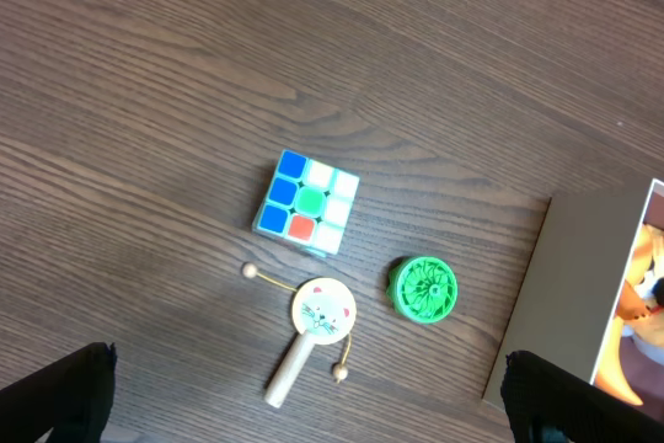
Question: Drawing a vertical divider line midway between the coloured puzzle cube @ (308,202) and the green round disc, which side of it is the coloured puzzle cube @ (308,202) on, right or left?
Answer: Left.

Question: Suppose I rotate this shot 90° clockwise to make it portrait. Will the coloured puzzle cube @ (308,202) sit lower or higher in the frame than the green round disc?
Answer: Higher.

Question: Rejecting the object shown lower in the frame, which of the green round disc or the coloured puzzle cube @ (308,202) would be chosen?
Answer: The coloured puzzle cube.

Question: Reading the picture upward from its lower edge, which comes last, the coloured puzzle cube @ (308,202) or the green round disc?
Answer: The coloured puzzle cube.

